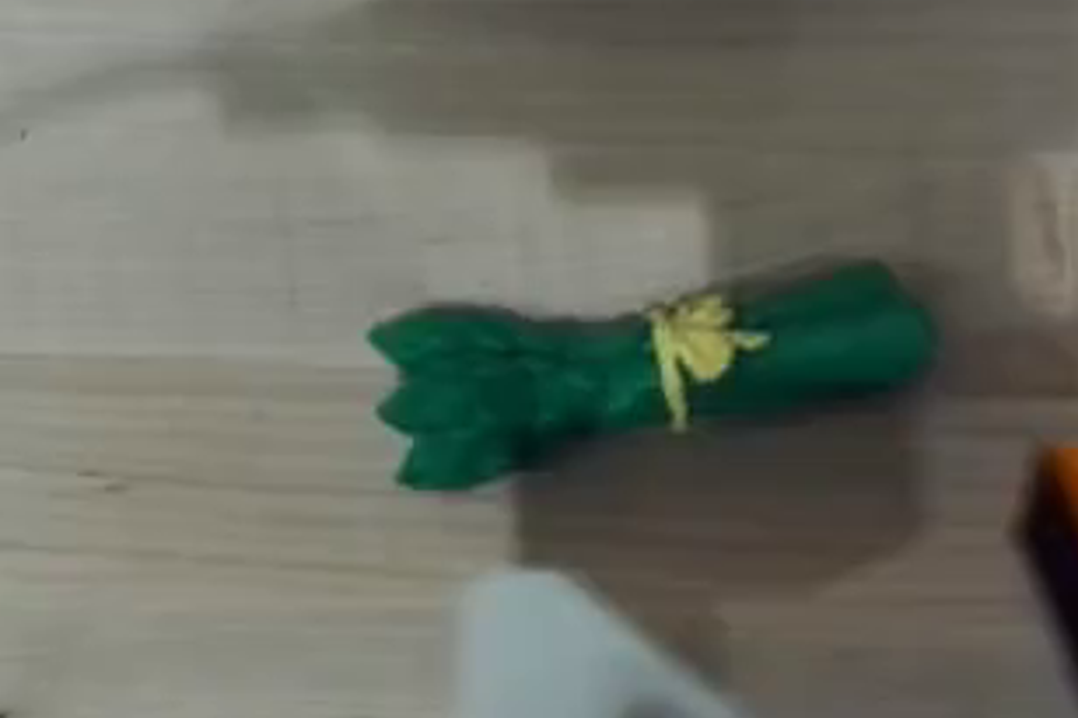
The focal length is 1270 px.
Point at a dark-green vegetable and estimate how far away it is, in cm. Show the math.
Location: (645, 362)
Edges: (378, 413), (910, 291)
Size in the image = sqrt((910 - 378)^2 + (413 - 291)^2) = 546 px
Actual size: about 9.6 cm
Distance = focal length * actual size / size in the image = 1270 * 9.6 / 546 = 22.3 cm
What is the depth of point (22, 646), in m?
0.260
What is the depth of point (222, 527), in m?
0.256
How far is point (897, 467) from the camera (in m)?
0.254
